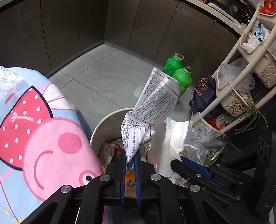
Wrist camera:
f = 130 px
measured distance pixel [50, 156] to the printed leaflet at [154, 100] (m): 0.130
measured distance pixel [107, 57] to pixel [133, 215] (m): 1.293
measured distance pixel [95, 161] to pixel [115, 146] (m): 0.230
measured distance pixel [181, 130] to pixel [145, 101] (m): 0.115
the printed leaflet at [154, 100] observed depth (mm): 127
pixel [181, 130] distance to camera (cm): 21.2
